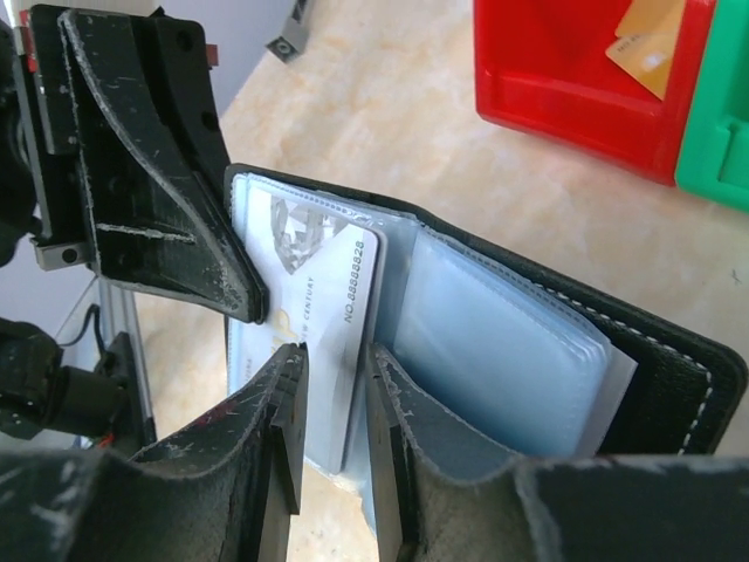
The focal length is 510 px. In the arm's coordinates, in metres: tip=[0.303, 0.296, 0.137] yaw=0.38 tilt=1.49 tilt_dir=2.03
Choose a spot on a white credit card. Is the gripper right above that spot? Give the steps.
White credit card: pixel (314, 252)
Spot straight below the gripper: (342, 358)
Offset right in the image ≈ 0.005 m (as if seen from straight overhead; perspective puts the point's pixel left of the landing spot)
Offset up in the image ≈ 0.026 m
Image right, in the arm's axes = (cos(yaw), sin(yaw)) = (cos(0.38), sin(0.38)) = (0.929, 0.371)
Image up, in the arm's axes = (-sin(yaw), cos(yaw)) = (-0.371, 0.929)
Move = offset right * image right + offset up * image up = 0.005 * (0.929, 0.371) + 0.026 * (-0.371, 0.929) = (-0.005, 0.026) m
Goal = tip + move = (0.303, 0.296) + (-0.005, 0.026) = (0.298, 0.322) m
Length of the move = sqrt((-0.005)^2 + 0.026^2) = 0.026 m
Lined up (within 0.02 m)? 0.026 >= 0.02, so no
